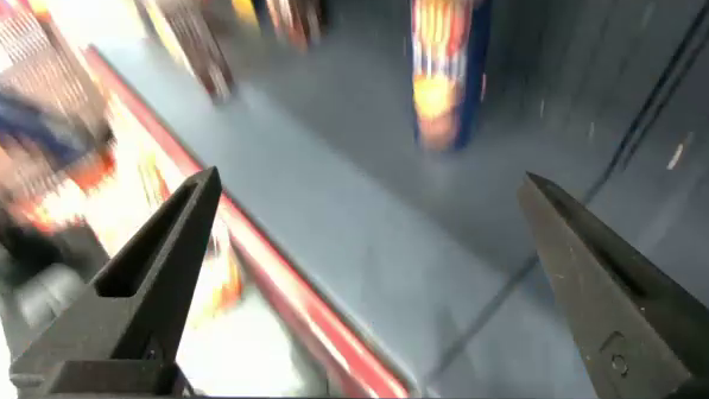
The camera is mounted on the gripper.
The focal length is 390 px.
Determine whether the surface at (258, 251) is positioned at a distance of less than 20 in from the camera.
yes
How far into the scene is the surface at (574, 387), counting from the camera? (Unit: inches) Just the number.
11.6
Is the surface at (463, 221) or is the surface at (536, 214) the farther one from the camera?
surface at (463, 221)
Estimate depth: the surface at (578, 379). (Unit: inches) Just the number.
11.7
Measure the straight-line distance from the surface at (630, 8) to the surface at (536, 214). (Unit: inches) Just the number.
10.3
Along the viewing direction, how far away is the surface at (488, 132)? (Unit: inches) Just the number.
17.5
